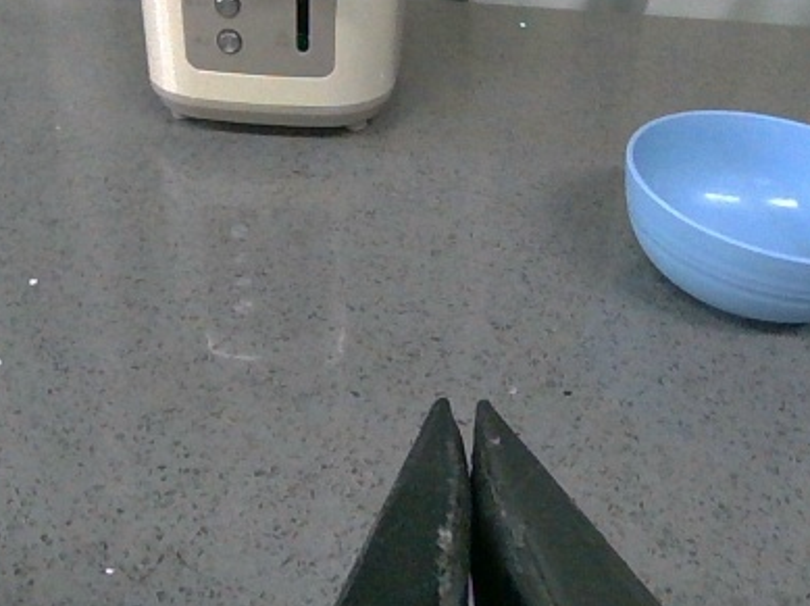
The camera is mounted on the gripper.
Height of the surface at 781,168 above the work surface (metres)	0.037
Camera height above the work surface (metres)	0.229
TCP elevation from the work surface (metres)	0.155
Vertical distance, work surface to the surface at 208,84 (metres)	0.037
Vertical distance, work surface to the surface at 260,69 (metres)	0.048
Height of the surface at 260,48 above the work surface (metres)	0.061
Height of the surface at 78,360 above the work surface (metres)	0.000
